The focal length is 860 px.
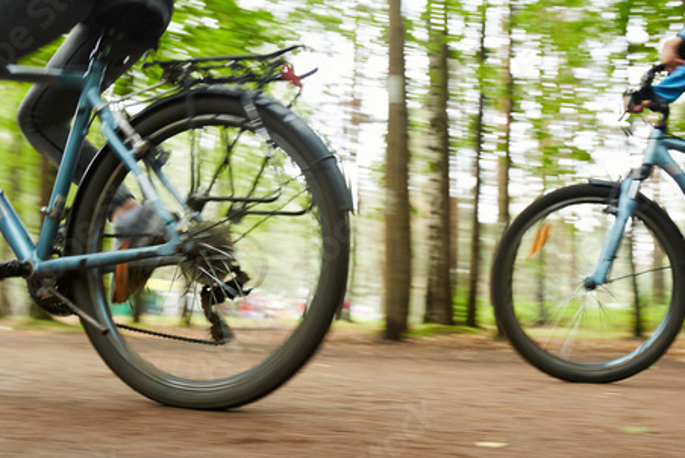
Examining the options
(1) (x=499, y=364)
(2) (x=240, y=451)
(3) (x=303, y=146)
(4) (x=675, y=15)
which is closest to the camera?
(2) (x=240, y=451)

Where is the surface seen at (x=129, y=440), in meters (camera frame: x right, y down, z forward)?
(-0.50, 0.50, 2.06)

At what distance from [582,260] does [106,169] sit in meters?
2.32

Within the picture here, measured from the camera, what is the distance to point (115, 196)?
8.93ft

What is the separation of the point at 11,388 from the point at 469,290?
10.5 m

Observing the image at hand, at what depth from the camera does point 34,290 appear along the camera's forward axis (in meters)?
2.72

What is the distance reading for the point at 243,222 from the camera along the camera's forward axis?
2621mm

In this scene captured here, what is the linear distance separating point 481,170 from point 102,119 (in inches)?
440

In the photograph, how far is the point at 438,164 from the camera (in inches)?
452

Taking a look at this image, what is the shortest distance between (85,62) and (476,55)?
30.4 feet

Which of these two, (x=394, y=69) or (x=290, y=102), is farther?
(x=394, y=69)

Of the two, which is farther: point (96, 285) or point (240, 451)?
point (96, 285)

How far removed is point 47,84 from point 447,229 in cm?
904

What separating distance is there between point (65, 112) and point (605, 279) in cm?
248

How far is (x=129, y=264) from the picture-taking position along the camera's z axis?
8.77 ft

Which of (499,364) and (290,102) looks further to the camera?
(499,364)

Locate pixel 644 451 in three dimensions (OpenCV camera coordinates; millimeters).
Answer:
(751, 551, 2034)

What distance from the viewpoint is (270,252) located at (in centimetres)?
267

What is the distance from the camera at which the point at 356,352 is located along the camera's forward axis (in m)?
6.05

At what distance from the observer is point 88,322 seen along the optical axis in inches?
106

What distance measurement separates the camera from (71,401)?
2810 mm

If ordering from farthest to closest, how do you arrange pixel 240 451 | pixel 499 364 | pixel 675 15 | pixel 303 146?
pixel 675 15 > pixel 499 364 > pixel 303 146 > pixel 240 451

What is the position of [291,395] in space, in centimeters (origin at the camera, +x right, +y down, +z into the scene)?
(-18, 62, 319)
